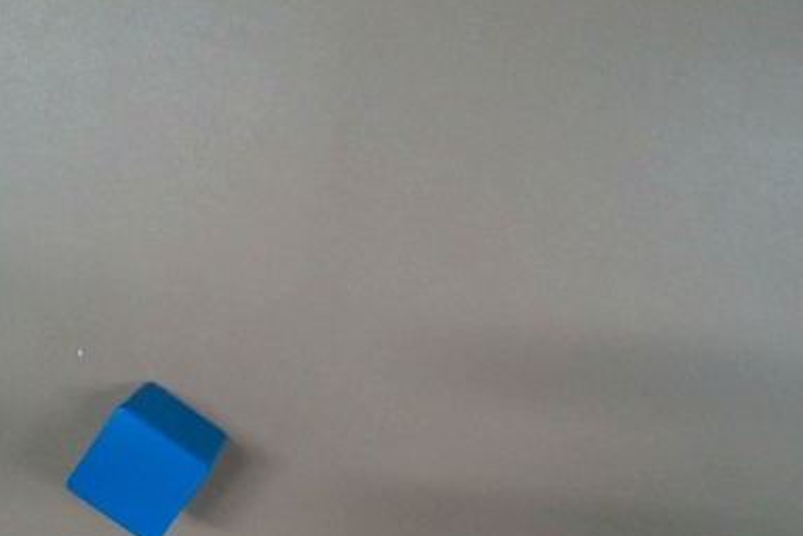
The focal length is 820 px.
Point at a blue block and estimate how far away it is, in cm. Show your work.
Position in the image: (154, 448)
Edges: (109, 518), (185, 406)
Apparent span = sqrt((185 - 109)**2 + (518 - 406)**2) = 135 px
Physical span ~ 6.3 cm
Depth = focal length * physical span / apparent span = 820 * 6.3 / 135 = 38.3 cm
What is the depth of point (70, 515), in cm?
42.6
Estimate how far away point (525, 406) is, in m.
0.41
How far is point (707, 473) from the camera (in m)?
0.41
